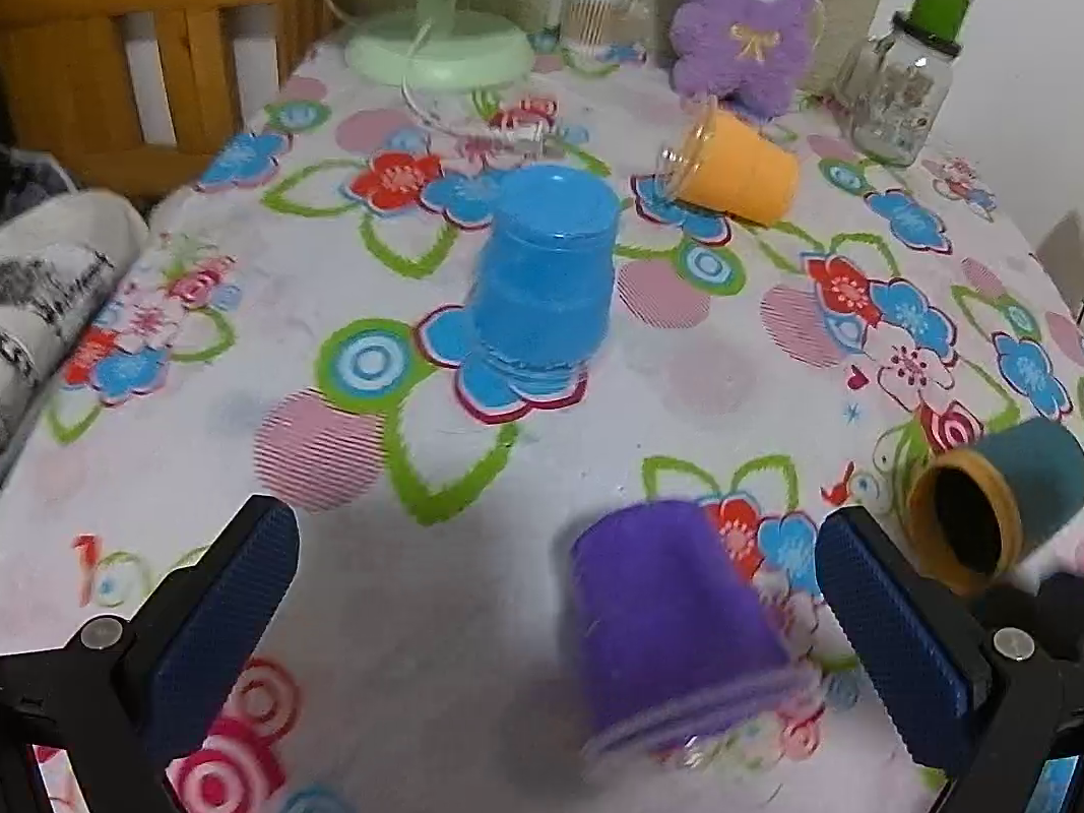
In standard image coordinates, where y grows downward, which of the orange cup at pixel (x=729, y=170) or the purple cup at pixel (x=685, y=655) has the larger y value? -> The purple cup.
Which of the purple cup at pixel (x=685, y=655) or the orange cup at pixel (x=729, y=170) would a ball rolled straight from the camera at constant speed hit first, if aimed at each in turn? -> The purple cup.
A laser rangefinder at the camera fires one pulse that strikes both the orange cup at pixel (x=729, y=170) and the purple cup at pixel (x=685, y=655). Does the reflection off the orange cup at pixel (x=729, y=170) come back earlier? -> No.
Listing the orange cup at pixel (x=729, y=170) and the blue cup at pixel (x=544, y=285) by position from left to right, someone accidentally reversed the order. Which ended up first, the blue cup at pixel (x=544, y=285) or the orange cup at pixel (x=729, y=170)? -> The orange cup.
